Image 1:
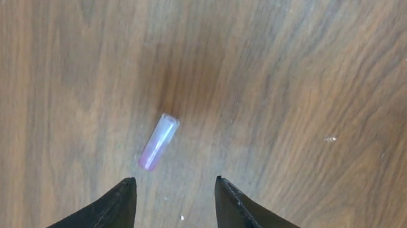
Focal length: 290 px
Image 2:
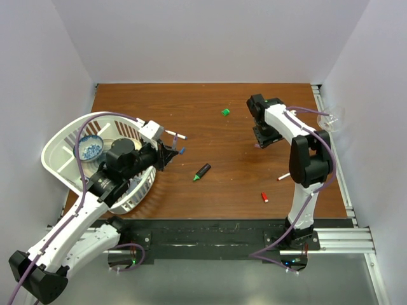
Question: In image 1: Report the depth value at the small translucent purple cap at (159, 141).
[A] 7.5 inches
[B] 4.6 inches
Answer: A

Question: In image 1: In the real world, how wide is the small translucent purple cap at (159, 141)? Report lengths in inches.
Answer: 0.5 inches.

